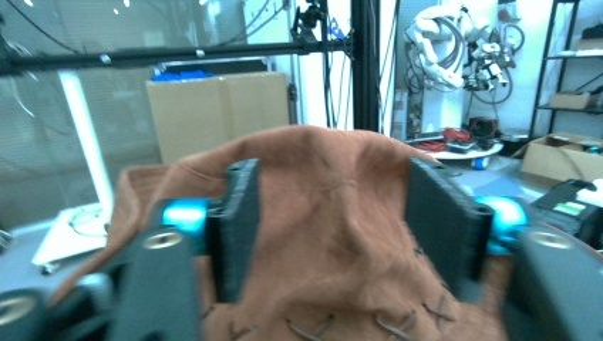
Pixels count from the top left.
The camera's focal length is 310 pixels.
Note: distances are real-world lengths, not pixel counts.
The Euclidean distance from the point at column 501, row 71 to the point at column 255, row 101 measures 2.14 m.
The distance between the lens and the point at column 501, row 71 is 2.54 m.
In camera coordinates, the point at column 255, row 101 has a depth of 1.68 m.
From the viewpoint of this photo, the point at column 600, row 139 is 2.26 m away.
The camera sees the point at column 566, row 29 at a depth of 2.46 m.
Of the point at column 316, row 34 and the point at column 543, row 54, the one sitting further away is the point at column 543, row 54.
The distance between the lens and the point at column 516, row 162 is 2.65 m.
